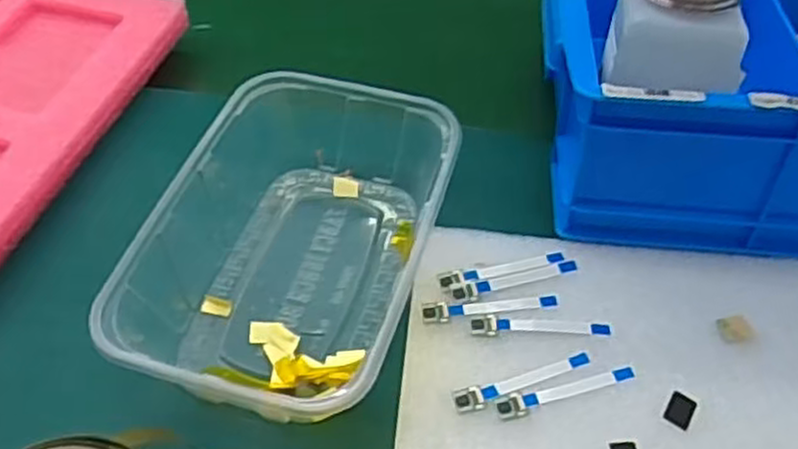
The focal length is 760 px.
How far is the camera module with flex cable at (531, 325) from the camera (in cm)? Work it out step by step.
Edges: (470, 325), (611, 327)
Actual size ≈ 6.1 cm
Size in the image = √((611 − 470)² + (327 − 325)²) = 141 px
Depth = focal length × actual size / size in the image = 760 × 6.1 / 141 = 32.9 cm
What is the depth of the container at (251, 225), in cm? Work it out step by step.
Edges: (342, 79), (215, 403)
Actual size ≈ 15.7 cm
Size in the image = √((342 − 215)² + (403 − 79)²) = 348 px
Depth = focal length × actual size / size in the image = 760 × 15.7 / 348 = 34.3 cm
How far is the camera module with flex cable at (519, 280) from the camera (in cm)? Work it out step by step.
Edges: (451, 296), (577, 266)
Actual size ≈ 5.9 cm
Size in the image = √((577 − 451)² + (296 − 266)²) = 130 px
Depth = focal length × actual size / size in the image = 760 × 5.9 / 130 = 34.5 cm
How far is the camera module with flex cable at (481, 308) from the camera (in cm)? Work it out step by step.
Edges: (421, 314), (558, 304)
Actual size ≈ 6.0 cm
Size in the image = √((558 − 421)² + (314 − 304)²) = 137 px
Depth = focal length × actual size / size in the image = 760 × 6.0 / 137 = 33.3 cm
